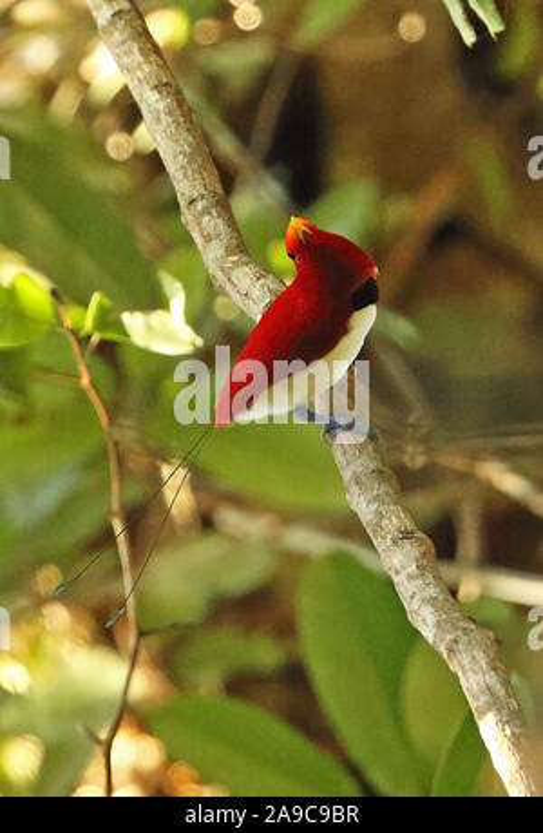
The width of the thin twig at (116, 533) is 0.7cm.
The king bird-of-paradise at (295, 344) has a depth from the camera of 76.8cm.
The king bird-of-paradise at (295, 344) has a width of 6.6cm.
